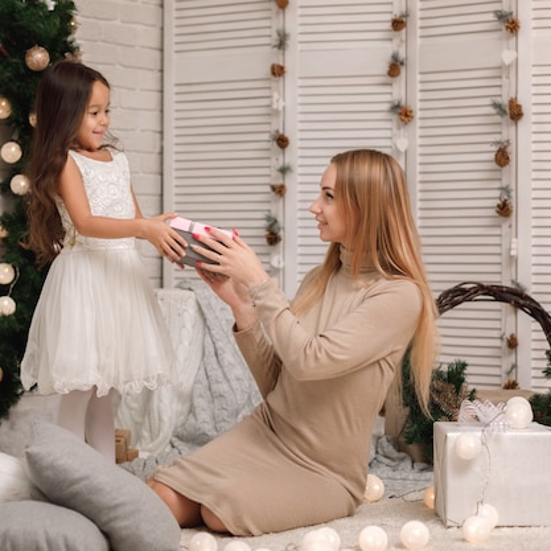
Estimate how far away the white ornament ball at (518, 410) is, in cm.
293.8
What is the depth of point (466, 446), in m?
2.836
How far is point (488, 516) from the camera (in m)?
2.734
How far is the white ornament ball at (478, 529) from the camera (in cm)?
269.5
